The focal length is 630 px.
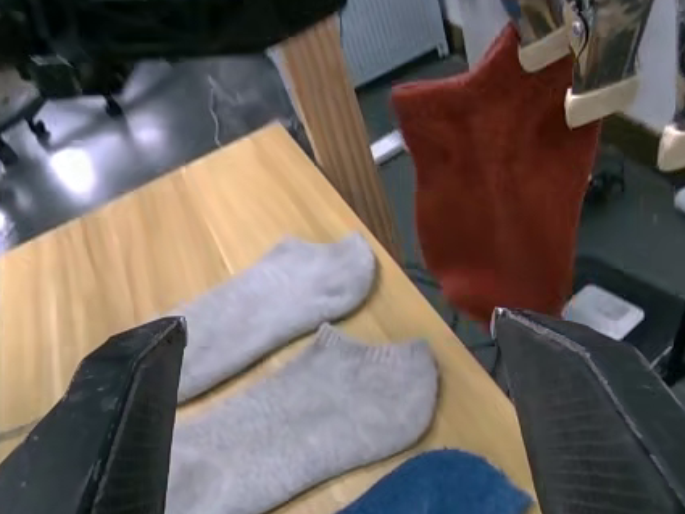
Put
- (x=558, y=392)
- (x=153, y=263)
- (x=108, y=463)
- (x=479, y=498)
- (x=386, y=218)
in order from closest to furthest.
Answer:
1. (x=108, y=463)
2. (x=558, y=392)
3. (x=479, y=498)
4. (x=153, y=263)
5. (x=386, y=218)

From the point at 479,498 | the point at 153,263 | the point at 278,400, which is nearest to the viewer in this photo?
the point at 479,498

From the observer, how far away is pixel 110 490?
0.06m

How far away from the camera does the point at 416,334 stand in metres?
0.37

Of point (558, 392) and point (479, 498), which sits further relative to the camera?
point (479, 498)

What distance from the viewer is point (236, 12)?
0.17 m

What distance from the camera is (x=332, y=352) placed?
36.4cm

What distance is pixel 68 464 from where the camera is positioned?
0.06m

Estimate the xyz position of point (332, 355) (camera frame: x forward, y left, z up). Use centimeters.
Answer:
(36.3, 0.6, -5.7)

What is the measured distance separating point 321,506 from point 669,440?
0.877 ft

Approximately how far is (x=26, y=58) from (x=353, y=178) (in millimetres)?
365

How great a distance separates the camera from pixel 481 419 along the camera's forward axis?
0.32 metres

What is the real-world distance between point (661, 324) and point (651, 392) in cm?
105.3

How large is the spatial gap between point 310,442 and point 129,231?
0.29m

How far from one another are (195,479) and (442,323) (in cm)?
16.3

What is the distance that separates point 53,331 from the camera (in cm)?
45.7

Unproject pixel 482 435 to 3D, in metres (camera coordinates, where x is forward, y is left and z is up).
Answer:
(0.314, -0.069, -0.089)

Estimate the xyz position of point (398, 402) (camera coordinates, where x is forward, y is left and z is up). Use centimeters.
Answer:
(32.9, -2.9, -7.6)

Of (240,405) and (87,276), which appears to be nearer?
(240,405)

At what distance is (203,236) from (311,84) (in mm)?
145

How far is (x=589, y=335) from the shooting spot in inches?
3.36

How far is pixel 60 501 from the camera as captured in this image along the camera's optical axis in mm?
58

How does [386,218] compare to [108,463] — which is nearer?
[108,463]
